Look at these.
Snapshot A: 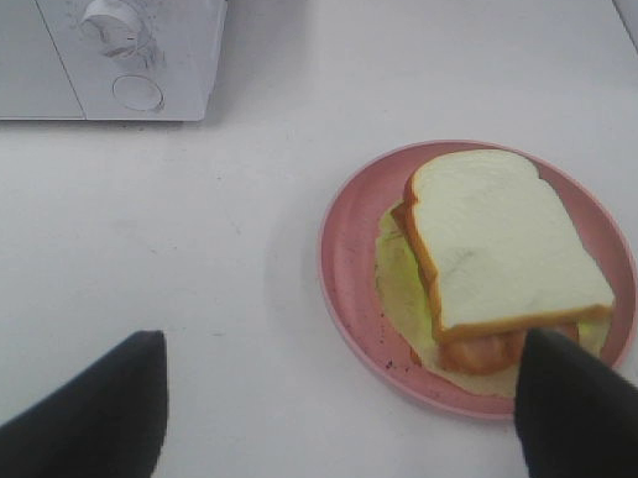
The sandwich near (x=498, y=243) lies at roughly 0.381 m from the camera.
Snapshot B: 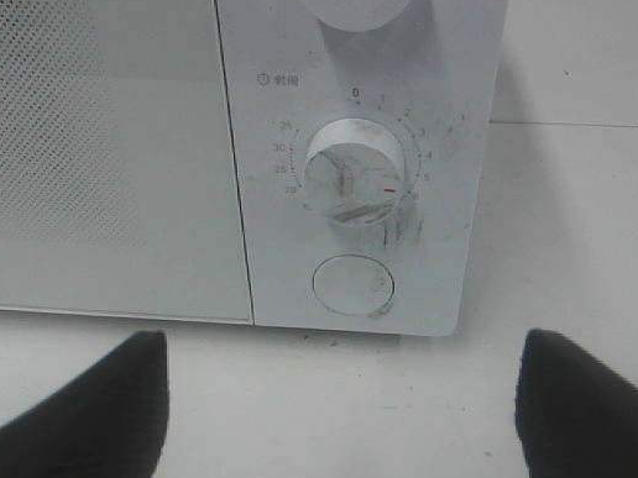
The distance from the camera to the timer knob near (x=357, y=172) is 0.214 m.
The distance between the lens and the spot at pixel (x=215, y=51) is 0.211 m.
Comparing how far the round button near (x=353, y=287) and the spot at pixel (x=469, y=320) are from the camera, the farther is the spot at pixel (x=469, y=320).
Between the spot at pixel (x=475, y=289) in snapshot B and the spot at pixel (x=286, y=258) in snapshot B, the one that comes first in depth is the spot at pixel (x=286, y=258) in snapshot B.
